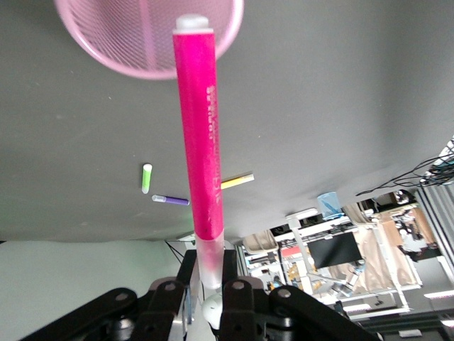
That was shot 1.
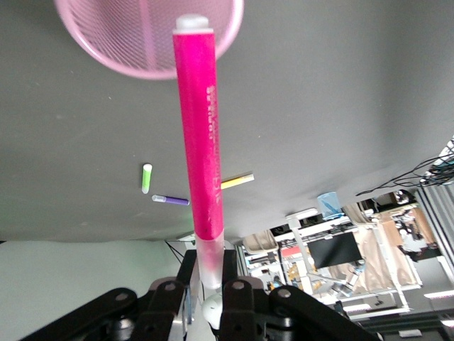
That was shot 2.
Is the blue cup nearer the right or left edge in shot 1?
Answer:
right
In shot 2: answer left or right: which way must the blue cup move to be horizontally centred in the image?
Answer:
left
